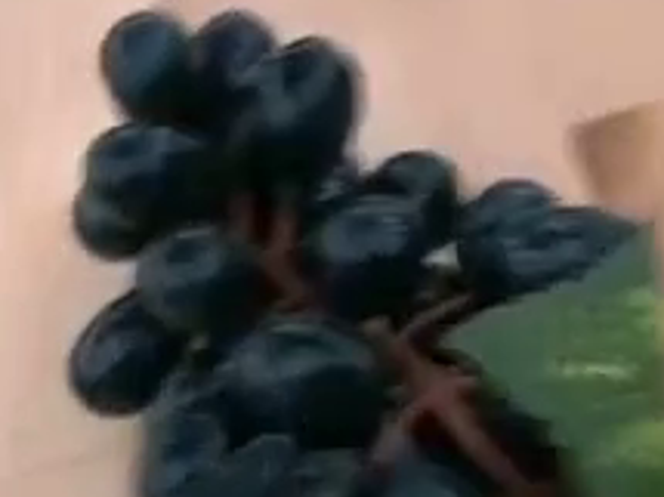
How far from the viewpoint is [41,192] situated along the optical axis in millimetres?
246

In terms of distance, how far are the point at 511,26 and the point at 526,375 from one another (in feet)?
0.458

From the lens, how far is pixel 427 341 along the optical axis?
137mm

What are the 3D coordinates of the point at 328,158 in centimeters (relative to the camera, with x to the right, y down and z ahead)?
(0.0, -1.4, 16.0)

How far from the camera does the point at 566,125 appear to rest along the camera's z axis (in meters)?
0.209

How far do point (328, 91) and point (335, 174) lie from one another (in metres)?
0.013

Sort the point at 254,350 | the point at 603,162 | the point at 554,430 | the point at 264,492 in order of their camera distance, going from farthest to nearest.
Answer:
the point at 603,162
the point at 254,350
the point at 554,430
the point at 264,492

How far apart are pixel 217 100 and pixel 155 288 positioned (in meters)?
0.038

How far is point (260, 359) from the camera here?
133 millimetres

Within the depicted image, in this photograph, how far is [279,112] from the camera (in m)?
0.159

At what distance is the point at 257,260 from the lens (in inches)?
5.86

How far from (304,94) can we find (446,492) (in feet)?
0.228

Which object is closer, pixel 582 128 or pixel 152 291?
pixel 152 291

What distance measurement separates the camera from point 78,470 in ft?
0.598

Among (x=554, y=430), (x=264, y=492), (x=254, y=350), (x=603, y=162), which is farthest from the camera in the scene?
(x=603, y=162)

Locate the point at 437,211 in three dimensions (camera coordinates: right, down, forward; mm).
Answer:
(16, -5, 151)

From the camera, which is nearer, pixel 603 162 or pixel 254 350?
pixel 254 350

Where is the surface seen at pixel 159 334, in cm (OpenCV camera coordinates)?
(-2.5, 1.3, 15.1)

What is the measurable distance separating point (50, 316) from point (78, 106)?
76 mm

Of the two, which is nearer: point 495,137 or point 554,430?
point 554,430

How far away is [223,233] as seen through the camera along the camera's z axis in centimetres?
15.1

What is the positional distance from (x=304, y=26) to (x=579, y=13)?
72mm

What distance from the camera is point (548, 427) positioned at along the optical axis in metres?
0.116
